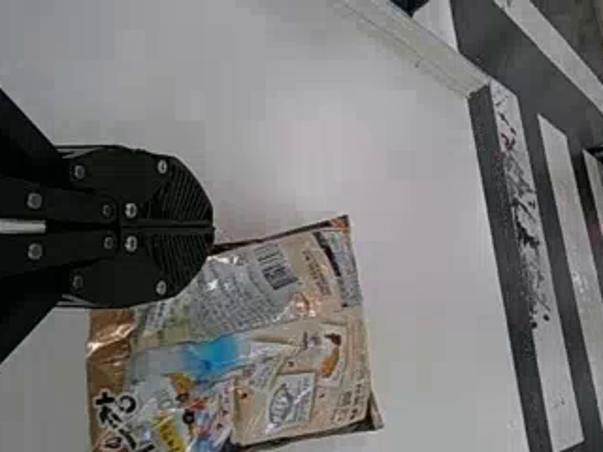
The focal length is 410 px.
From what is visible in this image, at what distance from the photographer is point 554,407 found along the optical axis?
205.8 cm

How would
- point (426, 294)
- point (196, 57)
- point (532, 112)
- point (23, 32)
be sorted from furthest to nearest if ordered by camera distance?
point (532, 112), point (426, 294), point (196, 57), point (23, 32)

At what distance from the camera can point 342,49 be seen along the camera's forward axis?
46.9cm

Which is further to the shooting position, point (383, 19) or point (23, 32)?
point (383, 19)

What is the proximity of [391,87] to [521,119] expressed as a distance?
273.6 centimetres

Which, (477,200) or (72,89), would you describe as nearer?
(72,89)

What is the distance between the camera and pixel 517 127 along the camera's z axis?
2695 mm

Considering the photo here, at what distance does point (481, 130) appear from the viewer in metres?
2.33

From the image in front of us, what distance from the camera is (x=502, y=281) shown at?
204.5cm

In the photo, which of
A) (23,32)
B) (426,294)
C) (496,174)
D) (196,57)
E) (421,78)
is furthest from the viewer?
(496,174)

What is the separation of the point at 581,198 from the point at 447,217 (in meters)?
3.40

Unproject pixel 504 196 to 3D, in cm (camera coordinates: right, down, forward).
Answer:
(118.6, -17.1, 229.2)

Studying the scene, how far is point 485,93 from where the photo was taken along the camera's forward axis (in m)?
2.50

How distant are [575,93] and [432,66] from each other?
4335mm

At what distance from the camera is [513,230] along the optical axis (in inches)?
89.27

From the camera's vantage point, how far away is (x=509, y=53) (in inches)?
116.70

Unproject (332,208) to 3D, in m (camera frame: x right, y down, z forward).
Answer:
(0.031, -0.017, 0.395)

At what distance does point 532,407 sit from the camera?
6.325 ft

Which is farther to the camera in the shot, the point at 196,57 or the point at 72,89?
the point at 196,57

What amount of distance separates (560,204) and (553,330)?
105.7cm

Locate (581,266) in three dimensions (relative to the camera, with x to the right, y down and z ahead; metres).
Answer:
(2.037, 0.297, 2.789)

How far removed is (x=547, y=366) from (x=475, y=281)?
6.844 ft

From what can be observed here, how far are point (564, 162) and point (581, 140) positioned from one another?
0.70m
